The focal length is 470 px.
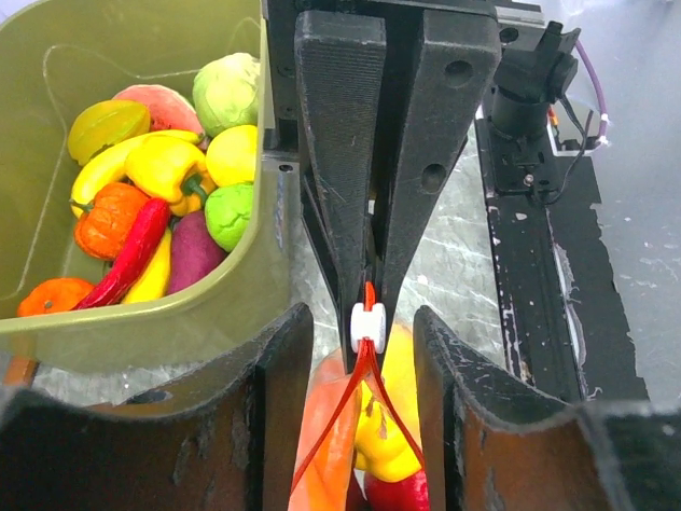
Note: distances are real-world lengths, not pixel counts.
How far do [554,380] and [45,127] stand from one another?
1.901ft

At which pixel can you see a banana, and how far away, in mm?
(113, 165), 509 mm

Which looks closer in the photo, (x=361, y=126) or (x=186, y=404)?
(x=186, y=404)

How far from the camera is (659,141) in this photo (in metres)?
0.503

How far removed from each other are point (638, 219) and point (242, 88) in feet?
1.426

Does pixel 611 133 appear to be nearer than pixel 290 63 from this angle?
No

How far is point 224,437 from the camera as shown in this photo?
7.0 cm

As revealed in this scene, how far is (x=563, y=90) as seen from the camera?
1.449ft

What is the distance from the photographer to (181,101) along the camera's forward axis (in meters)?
0.556

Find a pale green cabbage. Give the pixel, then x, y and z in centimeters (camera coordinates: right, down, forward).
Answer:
(226, 93), at (-11.6, -16.8, 49.3)

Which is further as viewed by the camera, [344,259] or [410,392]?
[410,392]

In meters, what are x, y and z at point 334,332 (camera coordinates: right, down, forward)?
(-0.005, 0.075, 0.454)

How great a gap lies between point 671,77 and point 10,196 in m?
0.754

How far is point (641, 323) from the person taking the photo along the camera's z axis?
407 millimetres

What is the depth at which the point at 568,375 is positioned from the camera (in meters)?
0.398

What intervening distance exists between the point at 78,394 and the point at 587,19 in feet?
2.531

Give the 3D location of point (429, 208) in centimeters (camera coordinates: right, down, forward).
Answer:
(2.9, -1.5, 14.7)

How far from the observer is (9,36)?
49.0 cm

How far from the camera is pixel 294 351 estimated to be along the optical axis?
11.9cm

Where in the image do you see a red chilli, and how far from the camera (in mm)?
(135, 251), 433 mm
